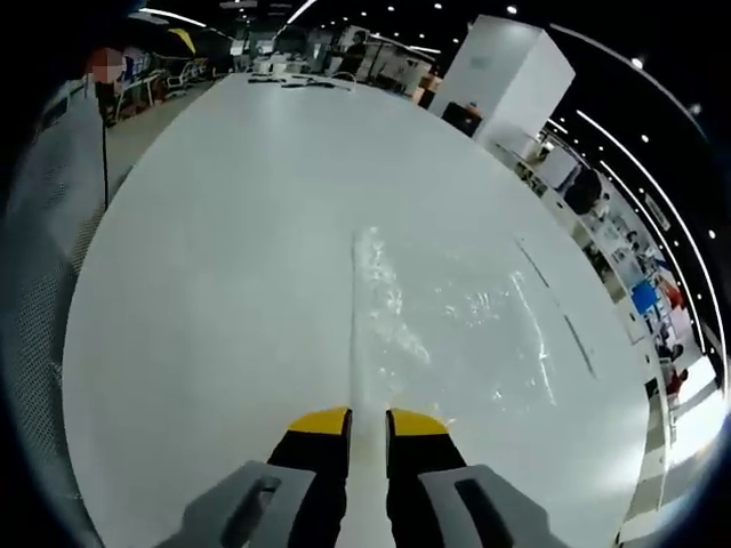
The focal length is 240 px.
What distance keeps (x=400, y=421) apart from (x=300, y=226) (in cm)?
17.1

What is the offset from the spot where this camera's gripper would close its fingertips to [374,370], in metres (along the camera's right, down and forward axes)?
(-0.007, -0.007, 0.020)

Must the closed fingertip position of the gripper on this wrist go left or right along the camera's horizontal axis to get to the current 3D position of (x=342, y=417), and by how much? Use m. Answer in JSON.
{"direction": "left", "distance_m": 0.021}

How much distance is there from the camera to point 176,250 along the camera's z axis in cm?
14.3

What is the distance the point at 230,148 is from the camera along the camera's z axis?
24.4 centimetres

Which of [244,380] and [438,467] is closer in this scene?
[438,467]

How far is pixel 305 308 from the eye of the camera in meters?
0.157

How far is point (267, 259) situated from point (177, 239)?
0.085 meters

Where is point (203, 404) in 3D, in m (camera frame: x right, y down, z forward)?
(-0.089, 0.061, 0.100)

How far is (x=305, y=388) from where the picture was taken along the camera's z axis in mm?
127

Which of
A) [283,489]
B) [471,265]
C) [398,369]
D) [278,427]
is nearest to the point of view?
[283,489]

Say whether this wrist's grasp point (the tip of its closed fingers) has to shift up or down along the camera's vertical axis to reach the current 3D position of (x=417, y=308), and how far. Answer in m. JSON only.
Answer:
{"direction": "up", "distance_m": 0.044}

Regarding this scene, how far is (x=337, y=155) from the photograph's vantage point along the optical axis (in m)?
0.304

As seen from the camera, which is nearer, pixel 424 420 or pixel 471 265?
pixel 424 420

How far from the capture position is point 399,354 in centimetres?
16.0

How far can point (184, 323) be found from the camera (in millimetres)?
120

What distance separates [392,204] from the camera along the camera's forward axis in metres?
0.266

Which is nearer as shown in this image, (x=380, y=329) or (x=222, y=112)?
(x=380, y=329)

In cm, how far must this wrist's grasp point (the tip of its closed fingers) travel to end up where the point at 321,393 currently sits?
3.7

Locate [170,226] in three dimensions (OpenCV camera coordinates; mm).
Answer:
(-169, -58, 152)

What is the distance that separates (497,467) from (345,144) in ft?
1.486

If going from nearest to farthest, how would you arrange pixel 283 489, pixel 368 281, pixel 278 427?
pixel 283 489 → pixel 278 427 → pixel 368 281

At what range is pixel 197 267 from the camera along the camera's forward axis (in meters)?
0.143

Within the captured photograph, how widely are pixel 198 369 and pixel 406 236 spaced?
213 mm

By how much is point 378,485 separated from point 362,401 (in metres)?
0.054

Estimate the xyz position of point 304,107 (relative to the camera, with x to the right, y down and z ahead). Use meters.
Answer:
(-0.148, -0.443, 0.435)

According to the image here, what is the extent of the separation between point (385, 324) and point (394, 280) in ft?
0.145
